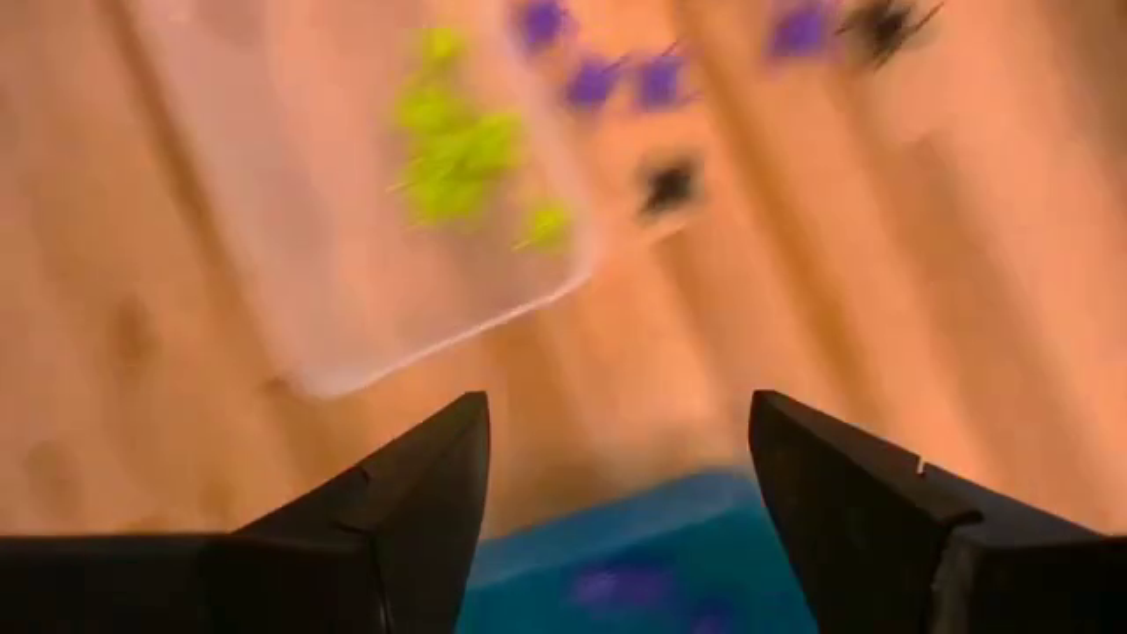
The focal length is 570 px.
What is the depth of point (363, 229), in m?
0.276
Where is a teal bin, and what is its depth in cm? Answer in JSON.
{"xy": [662, 562], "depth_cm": 25.3}
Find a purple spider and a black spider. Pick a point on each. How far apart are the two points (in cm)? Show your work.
Purple spider: at (592, 81), depth ≈ 24.2 cm
Black spider: at (886, 25), depth ≈ 21.3 cm
Offset in the image plane ≈ 11.0 cm
Depth offset = 24.2 - 21.3 = 2.9 cm
Total distance = sqrt(offset in the image plane^2 + depth offset^2) = sqrt(11.0^2 + 2.9^2) = 11.4 cm
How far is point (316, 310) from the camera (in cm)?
28.7
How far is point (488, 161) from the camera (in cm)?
25.5
